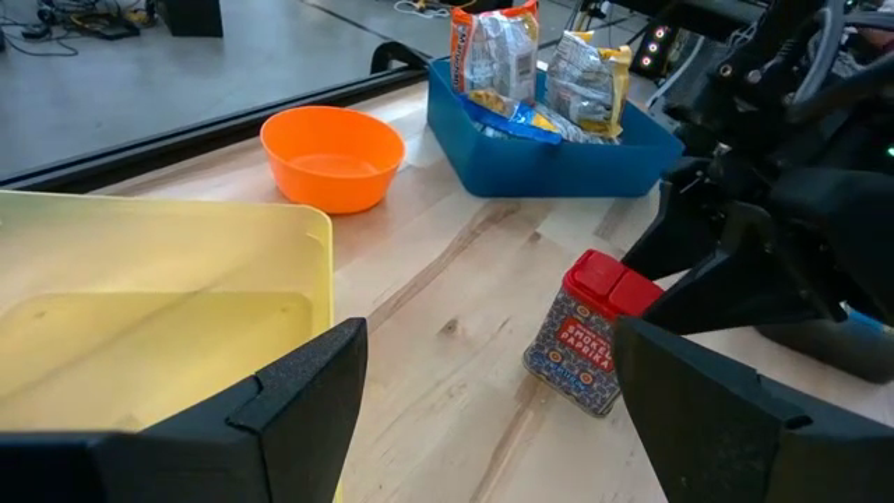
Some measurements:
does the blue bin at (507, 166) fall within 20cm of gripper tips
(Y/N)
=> N.
